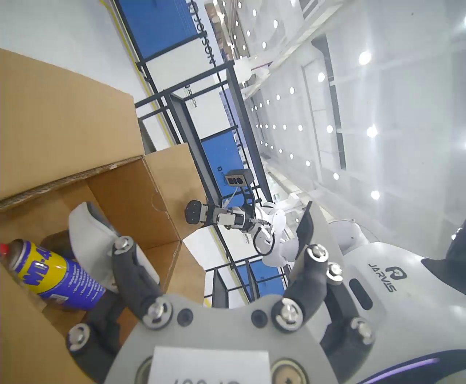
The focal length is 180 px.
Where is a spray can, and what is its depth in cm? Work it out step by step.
Pixel: (59, 279)
Edge pixels: (40, 295), (58, 254)
Span in the image = √((58 - 40)² + (295 - 254)²) = 45 px
Real span ≈ 5.4 cm
Distance = focal length × real span / span in the image = 180 × 5.4 / 45 = 21.6 cm
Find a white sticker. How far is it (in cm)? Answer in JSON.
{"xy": [173, 366], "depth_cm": 4.4}
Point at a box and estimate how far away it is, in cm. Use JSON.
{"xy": [71, 143], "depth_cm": 19.0}
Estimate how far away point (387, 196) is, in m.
4.057
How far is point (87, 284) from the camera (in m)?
0.254
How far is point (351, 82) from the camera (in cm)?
382.4
